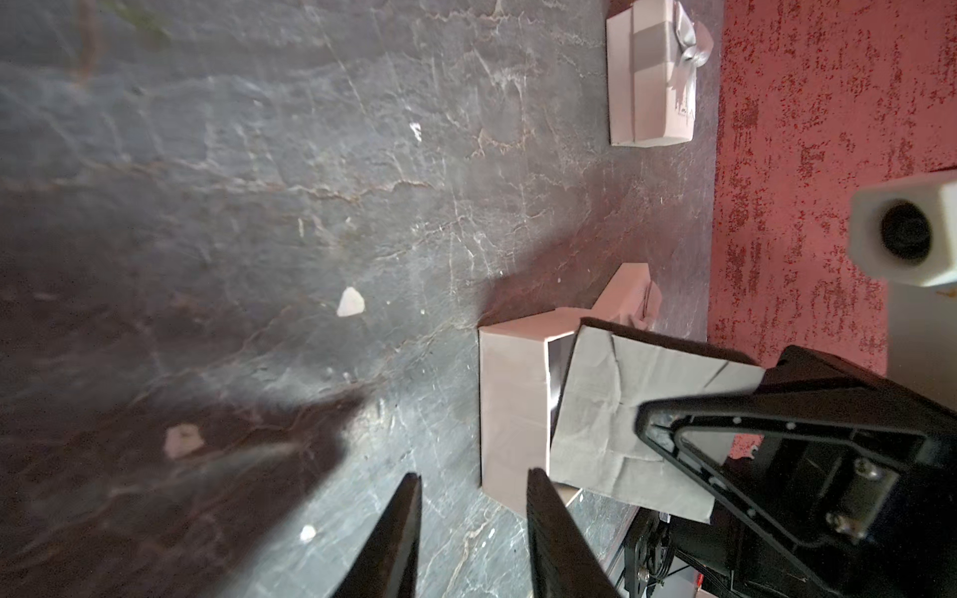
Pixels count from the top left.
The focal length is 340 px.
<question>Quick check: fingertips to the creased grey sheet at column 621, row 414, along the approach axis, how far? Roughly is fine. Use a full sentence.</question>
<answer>Looking down the gripper's axis, the fingertips are behind the creased grey sheet by 4 centimeters.</answer>
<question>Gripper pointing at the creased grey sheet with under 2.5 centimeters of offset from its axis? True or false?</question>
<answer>false</answer>
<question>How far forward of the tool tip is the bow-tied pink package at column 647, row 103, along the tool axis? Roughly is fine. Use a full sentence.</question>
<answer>Along where the gripper points, the separation between its tips and the bow-tied pink package is 18 centimeters.</answer>
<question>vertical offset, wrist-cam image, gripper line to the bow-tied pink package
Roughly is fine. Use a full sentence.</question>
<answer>In the eye-in-hand camera, the up/down gap between the gripper's aim and the bow-tied pink package is 9 centimeters up.</answer>
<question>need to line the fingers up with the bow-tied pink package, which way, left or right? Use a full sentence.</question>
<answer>In the photo, the bow-tied pink package is found to the right of the gripper.</answer>
